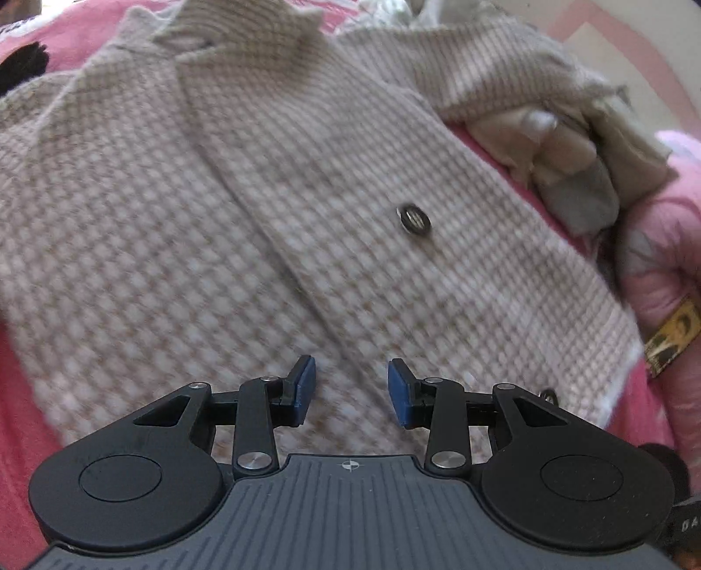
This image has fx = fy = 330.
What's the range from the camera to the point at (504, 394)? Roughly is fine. It's roughly 88 mm from the lens.
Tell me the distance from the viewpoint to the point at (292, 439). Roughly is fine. That's 135 mm.
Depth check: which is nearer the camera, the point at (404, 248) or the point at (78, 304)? The point at (78, 304) is the nearer one.
